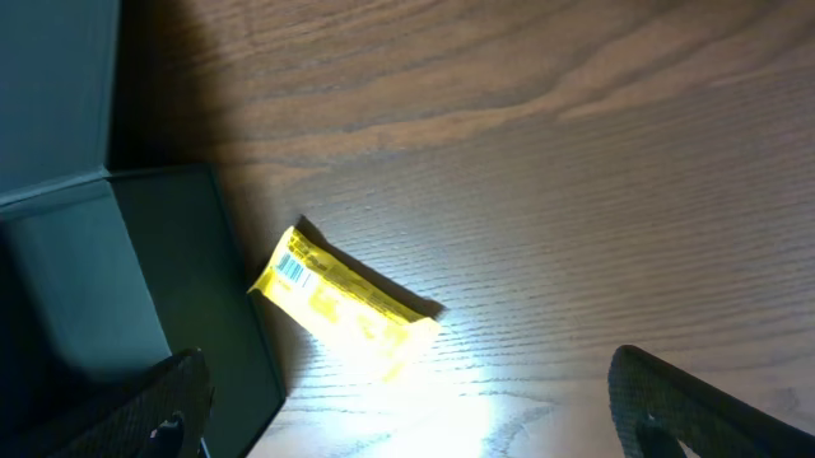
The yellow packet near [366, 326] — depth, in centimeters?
26.2 centimeters.

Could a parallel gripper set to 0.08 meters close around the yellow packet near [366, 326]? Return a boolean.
True

